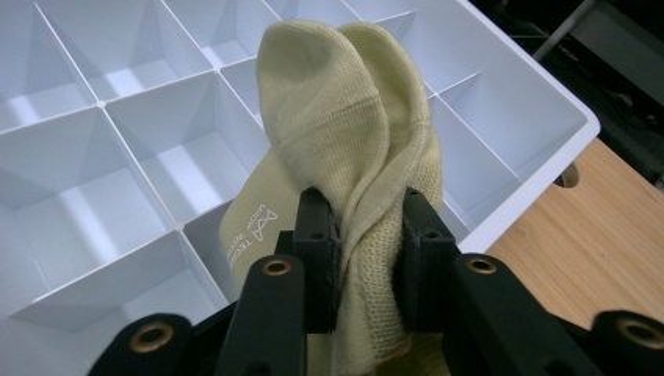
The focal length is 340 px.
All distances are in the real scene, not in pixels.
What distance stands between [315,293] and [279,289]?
16mm

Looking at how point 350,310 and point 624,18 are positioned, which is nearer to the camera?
point 350,310

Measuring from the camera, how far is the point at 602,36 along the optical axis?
130.7 centimetres

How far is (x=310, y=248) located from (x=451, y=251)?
0.030 metres

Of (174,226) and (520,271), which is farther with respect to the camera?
(520,271)

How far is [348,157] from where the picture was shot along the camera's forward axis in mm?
84

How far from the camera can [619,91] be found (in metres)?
1.694

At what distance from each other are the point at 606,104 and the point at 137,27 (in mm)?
2124

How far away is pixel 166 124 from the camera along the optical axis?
192 millimetres

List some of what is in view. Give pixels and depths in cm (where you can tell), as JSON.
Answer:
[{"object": "white compartment tray", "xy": [101, 107], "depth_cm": 15.4}, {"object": "pale yellow-green folded sock", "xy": [345, 118]}]

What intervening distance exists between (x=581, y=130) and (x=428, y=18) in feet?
0.442

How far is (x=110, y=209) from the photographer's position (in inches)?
7.25

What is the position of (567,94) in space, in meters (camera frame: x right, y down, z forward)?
(0.152, -0.060, 0.217)

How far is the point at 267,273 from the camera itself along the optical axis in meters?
0.066

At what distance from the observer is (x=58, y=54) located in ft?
0.644

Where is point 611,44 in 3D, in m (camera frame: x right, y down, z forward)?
(1.076, -0.550, 1.299)

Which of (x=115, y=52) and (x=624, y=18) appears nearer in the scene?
(x=115, y=52)

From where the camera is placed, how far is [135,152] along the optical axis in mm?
193
